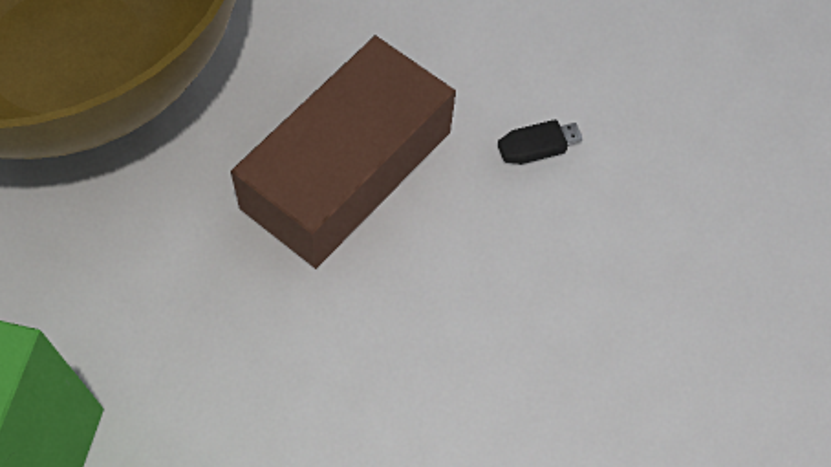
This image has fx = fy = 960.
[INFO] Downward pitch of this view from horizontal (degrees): 61
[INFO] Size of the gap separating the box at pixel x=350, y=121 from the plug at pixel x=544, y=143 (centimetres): 2
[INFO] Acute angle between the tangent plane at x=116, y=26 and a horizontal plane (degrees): 0
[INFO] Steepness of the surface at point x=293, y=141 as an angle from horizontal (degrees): 0
